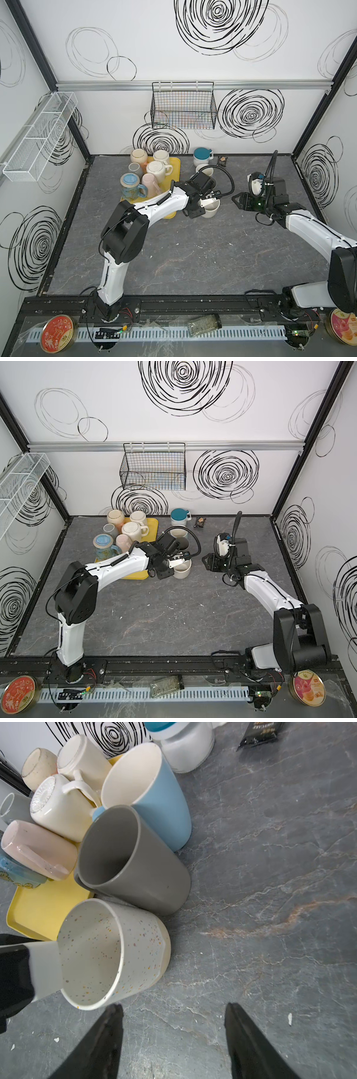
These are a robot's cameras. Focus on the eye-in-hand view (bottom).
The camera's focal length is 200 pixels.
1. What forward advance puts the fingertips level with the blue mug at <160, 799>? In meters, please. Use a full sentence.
The remaining forward travel before the fingers are even with the blue mug at <160, 799> is 0.16 meters.
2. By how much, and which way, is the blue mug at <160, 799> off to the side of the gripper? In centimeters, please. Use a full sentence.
Lining my fingers up with the blue mug at <160, 799> takes a sideways move of 1 centimeter left.
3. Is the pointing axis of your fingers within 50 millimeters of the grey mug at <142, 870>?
Yep
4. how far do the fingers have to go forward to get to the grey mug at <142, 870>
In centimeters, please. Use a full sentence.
Along the gripper's pointing direction, the grey mug at <142, 870> lies ahead of the fingertips by 11 centimeters.
